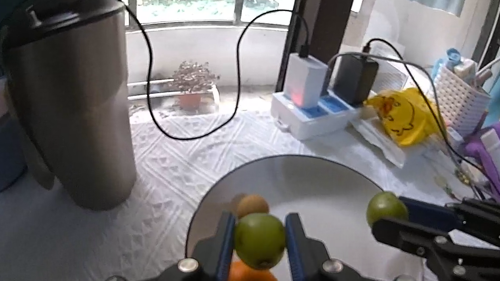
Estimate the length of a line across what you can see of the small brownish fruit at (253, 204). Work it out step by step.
Real span ≈ 2.4 cm
Edge pixels: (235, 208), (267, 201)
Apparent span = √((267 − 235)² + (208 − 201)²) = 33 px
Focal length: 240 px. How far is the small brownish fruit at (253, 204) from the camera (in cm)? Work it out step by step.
Distance from the camera = focal length × real span / apparent span = 240 × 2.4 / 33 = 17.5 cm
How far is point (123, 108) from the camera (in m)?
0.146
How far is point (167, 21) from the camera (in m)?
1.401
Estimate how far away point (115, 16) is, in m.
0.100
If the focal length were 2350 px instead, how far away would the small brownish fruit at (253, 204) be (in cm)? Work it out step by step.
Distance from the camera = focal length × real span / apparent span = 2350 × 2.4 / 33 = 170.9 cm
